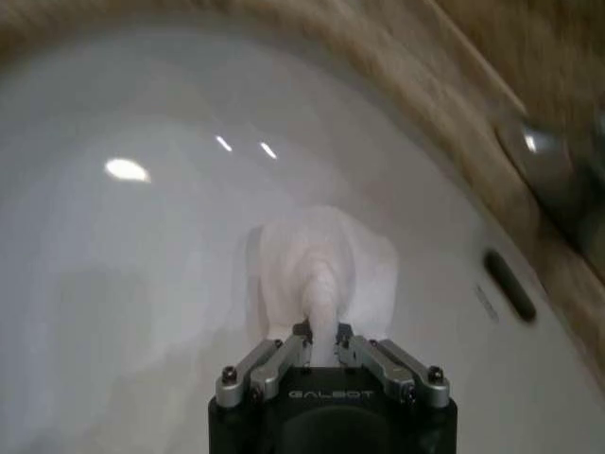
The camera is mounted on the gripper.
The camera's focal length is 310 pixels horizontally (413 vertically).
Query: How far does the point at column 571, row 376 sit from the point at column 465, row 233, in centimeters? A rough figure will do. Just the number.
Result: 9
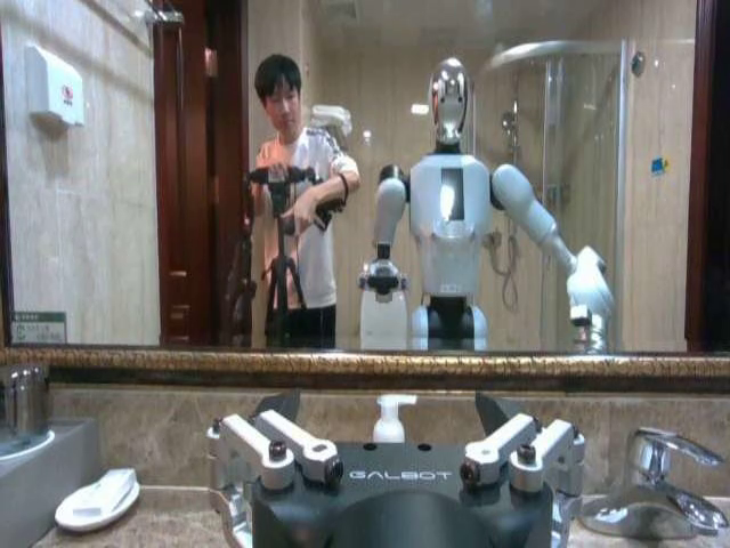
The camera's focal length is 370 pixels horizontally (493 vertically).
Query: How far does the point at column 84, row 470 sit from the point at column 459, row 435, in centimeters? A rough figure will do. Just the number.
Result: 58
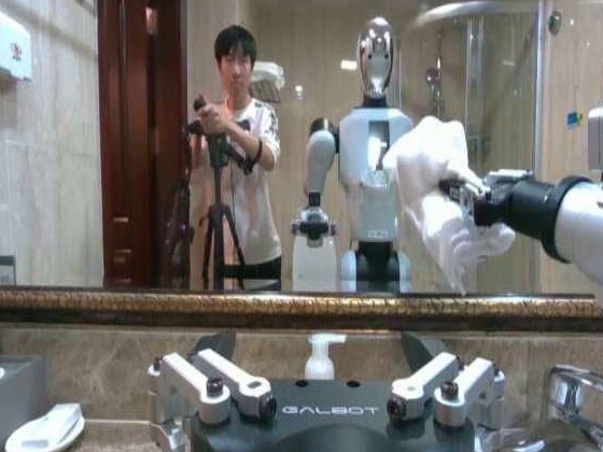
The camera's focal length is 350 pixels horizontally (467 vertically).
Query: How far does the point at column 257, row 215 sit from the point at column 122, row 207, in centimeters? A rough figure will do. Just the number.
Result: 82
